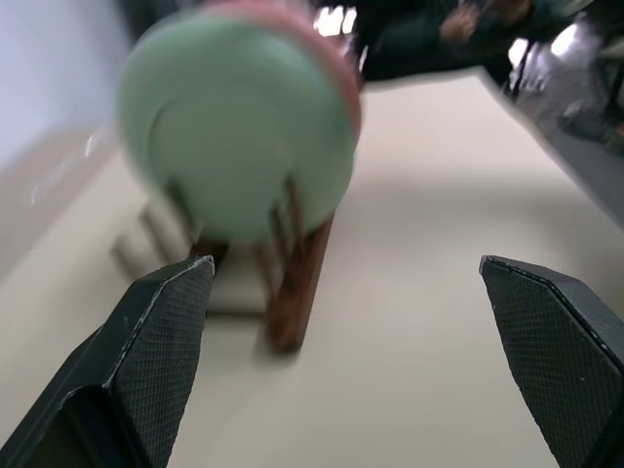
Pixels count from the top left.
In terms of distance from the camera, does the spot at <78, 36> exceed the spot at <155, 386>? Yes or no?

Yes

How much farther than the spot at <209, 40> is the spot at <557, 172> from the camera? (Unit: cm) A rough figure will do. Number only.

18

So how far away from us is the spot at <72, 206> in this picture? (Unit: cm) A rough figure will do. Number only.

50

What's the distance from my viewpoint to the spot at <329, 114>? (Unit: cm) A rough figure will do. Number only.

26

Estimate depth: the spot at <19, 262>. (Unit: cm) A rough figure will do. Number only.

42

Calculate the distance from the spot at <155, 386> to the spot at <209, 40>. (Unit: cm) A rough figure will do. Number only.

22

